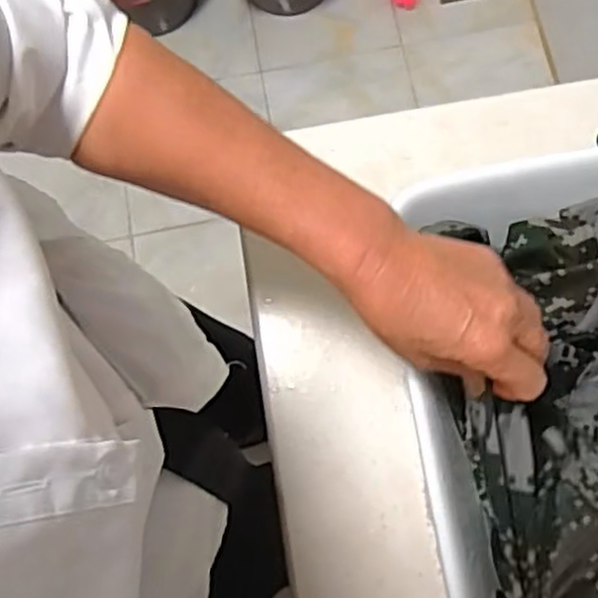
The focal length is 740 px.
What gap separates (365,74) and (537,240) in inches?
44.02

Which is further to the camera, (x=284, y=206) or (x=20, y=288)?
(x=284, y=206)

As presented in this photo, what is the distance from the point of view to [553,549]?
1.518 feet

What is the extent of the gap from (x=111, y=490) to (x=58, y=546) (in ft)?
0.09

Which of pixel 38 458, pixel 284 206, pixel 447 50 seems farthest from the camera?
pixel 447 50

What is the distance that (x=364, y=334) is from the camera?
617 mm

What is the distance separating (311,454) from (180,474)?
20.2cm

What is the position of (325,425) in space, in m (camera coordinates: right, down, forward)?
(0.024, 0.101, 0.616)

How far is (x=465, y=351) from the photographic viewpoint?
398mm

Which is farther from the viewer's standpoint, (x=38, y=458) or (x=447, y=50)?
(x=447, y=50)

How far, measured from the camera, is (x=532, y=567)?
45.2cm

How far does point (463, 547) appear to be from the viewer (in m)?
0.49

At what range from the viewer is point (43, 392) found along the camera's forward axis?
278 mm

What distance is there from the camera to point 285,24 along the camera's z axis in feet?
5.12

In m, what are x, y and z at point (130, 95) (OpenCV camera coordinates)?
(-0.085, -0.106, 0.390)

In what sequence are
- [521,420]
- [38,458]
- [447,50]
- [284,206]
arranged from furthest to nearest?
[447,50]
[521,420]
[284,206]
[38,458]

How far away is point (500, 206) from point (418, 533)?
26.4 centimetres

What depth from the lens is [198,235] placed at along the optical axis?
1515mm

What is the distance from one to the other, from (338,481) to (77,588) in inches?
13.73

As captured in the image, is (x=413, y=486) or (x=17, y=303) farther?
(x=413, y=486)

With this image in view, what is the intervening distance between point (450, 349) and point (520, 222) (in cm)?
16.2

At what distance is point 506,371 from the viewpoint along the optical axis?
1.326 ft

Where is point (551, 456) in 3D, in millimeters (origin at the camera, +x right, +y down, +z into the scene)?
(162, 100, 462)
